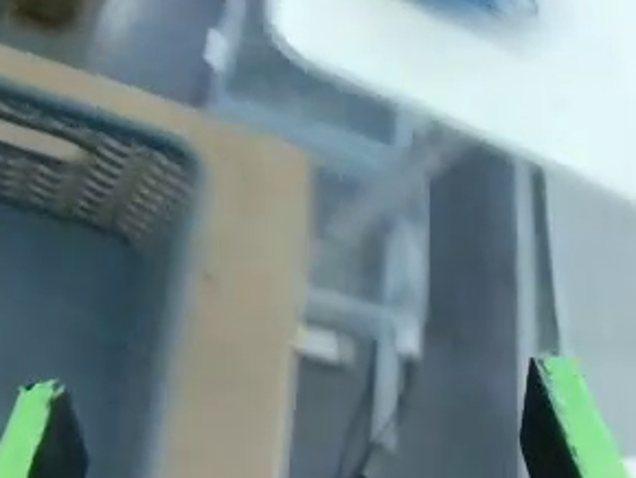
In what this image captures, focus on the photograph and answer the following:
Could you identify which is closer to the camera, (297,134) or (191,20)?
(297,134)

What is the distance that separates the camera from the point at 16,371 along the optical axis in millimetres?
479

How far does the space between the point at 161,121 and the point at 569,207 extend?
152.8 centimetres

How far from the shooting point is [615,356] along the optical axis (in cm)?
162.2

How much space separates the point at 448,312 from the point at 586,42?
946mm

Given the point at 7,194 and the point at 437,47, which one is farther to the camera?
the point at 437,47

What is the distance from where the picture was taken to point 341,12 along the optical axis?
2.491ft

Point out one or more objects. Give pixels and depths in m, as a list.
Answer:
- grey basket (14, 139): 0.458 m
- white side table (606, 101): 0.904 m

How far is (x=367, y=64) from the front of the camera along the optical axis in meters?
0.740

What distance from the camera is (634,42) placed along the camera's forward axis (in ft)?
3.288

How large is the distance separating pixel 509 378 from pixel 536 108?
42.40 inches

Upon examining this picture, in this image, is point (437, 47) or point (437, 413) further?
point (437, 413)

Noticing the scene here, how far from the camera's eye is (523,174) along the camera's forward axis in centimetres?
208.3

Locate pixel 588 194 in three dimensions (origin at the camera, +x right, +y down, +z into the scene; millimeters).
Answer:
(660, -105, 1876)

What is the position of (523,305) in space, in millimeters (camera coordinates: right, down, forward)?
(496, 166, 1896)

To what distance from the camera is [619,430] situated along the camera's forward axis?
60.49 inches

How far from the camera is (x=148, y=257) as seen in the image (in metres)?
0.507

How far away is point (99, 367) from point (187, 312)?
3.07 inches
